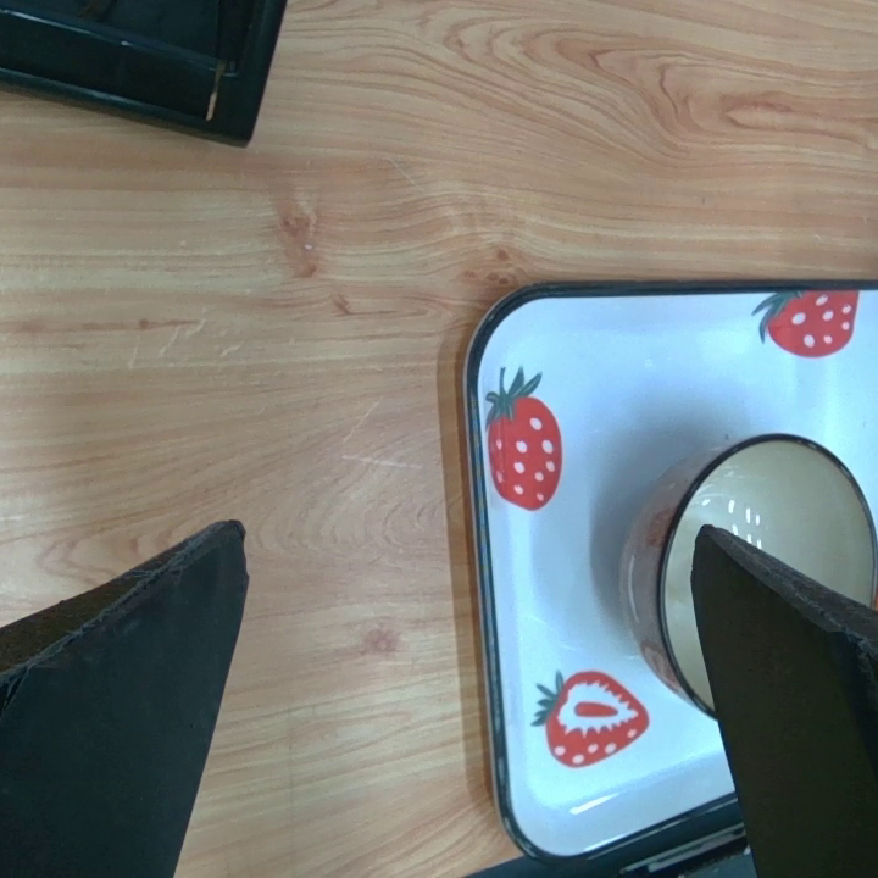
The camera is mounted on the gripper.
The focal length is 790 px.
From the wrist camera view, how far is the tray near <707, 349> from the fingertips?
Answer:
29.2cm
